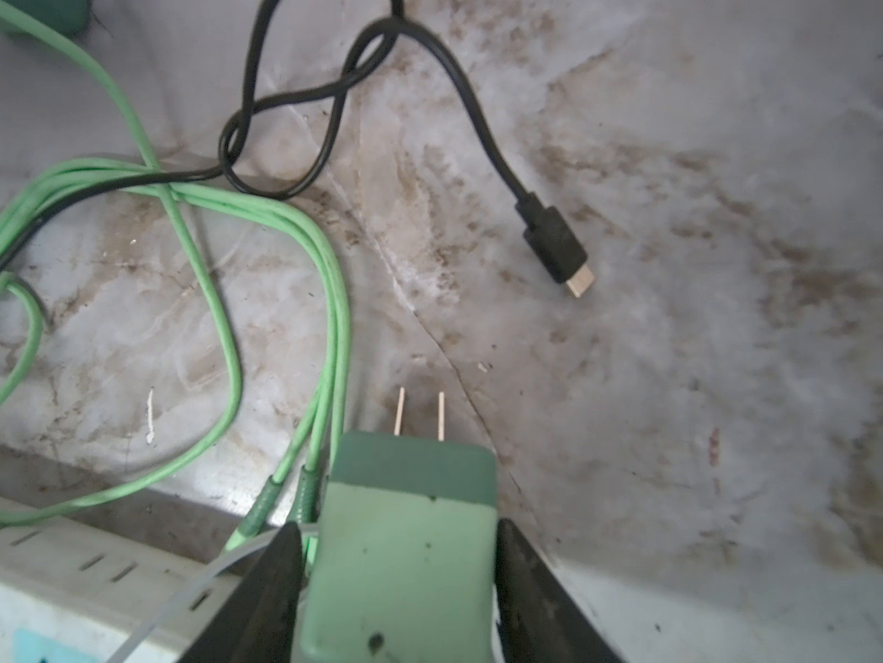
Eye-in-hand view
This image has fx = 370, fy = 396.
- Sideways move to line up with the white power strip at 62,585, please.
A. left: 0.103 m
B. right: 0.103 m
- A
